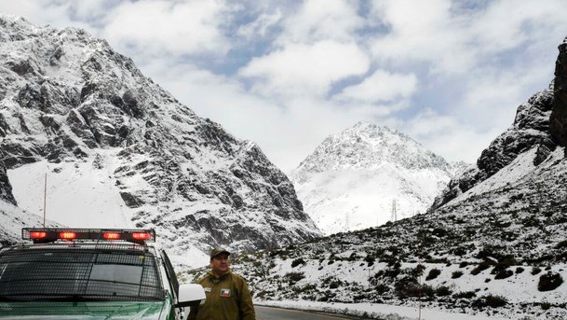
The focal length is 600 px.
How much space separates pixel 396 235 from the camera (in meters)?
58.2

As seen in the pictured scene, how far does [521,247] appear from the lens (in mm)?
40945

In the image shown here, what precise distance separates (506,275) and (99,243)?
23.2 metres

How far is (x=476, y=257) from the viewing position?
40.2m

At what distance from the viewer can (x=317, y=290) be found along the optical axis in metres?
36.7

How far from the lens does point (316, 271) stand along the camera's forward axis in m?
41.7

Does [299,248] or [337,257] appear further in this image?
[299,248]

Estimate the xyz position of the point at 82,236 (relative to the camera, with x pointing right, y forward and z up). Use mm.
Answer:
(-2215, 6637, -841)

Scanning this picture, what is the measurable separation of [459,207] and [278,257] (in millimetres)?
25691

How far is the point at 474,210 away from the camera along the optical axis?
208ft

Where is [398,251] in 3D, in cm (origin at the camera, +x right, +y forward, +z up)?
(912, 4782, -726)

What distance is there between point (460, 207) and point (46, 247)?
66856 mm

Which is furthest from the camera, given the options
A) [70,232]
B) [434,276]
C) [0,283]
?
[434,276]

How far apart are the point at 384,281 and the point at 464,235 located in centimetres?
1967

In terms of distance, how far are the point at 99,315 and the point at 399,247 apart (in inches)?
1861

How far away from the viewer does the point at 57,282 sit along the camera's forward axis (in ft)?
17.8

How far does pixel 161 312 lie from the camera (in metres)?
4.93

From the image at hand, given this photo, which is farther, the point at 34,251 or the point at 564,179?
the point at 564,179

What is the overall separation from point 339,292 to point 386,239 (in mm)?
23000

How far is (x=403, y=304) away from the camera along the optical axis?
89.3 ft

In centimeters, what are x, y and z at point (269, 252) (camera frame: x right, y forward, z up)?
(-148, 6395, -980)

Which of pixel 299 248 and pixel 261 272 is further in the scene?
pixel 299 248

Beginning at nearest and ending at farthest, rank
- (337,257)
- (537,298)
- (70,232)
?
(70,232), (537,298), (337,257)
